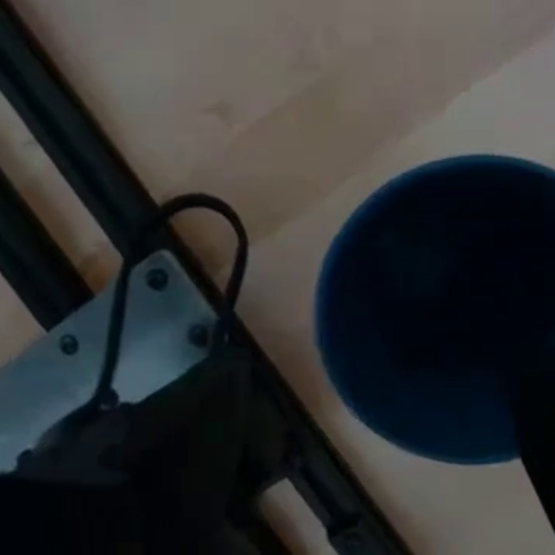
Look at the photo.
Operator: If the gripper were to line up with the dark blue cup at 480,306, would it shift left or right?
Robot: right
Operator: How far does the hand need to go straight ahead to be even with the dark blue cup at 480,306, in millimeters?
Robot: 91
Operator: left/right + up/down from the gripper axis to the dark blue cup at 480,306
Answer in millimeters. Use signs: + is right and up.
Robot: (52, -23)
